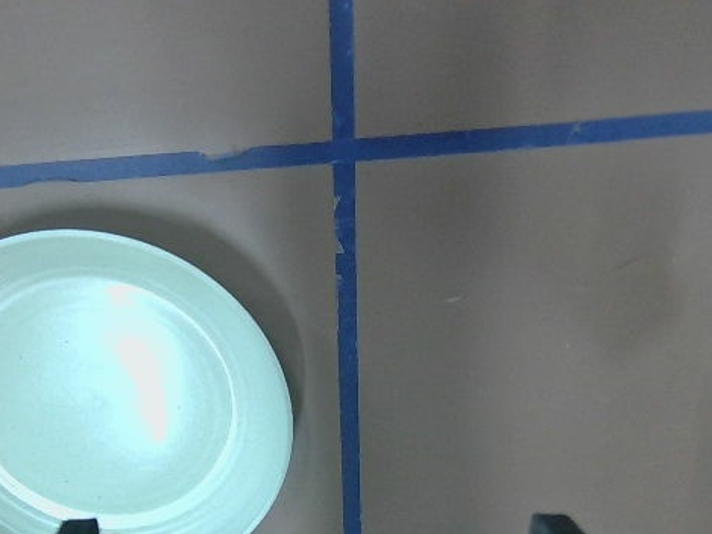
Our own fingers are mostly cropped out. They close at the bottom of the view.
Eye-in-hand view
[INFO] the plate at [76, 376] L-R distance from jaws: 10.8 cm to the left.
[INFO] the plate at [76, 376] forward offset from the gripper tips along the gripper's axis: 19.4 cm.
